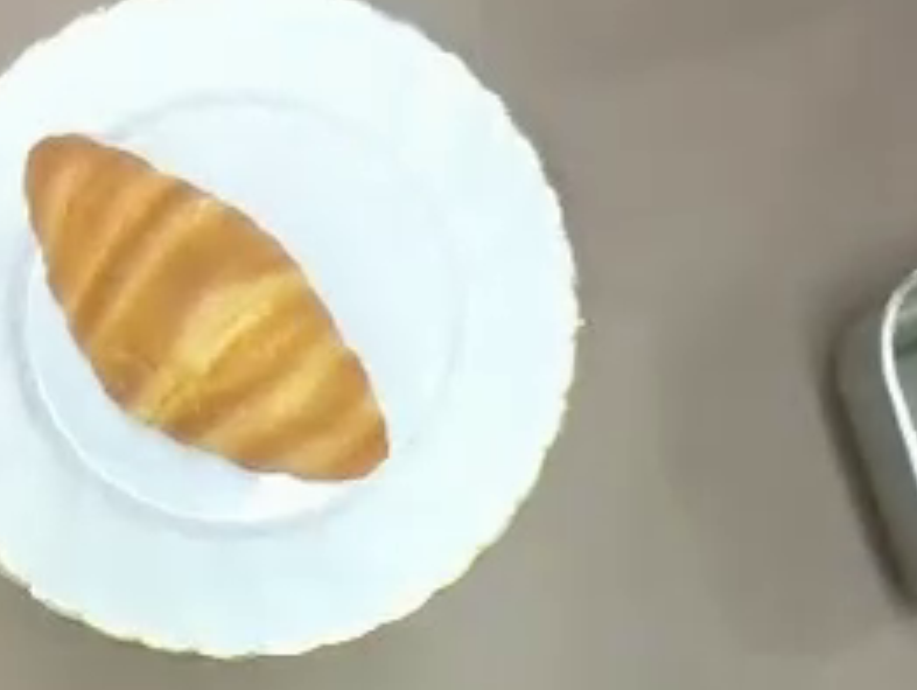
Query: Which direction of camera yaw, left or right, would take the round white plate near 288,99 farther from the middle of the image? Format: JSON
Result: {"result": "right"}
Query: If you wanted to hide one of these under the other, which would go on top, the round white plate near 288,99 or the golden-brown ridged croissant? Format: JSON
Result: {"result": "the round white plate"}
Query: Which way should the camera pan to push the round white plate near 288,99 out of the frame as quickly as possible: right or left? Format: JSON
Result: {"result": "right"}
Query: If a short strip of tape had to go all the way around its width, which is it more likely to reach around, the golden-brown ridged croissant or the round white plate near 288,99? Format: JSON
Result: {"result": "the golden-brown ridged croissant"}
